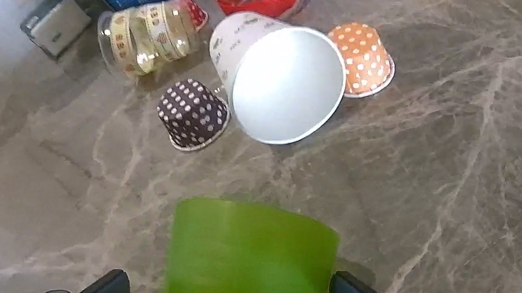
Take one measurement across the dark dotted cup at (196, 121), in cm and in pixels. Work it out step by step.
Physical span ≈ 5.1 cm
Opposite edges: (177, 81), (208, 144)
Span in the image = √((208 − 177)² + (144 − 81)²) = 70 px
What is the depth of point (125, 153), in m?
0.299
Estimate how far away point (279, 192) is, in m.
0.214
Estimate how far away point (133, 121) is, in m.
0.316
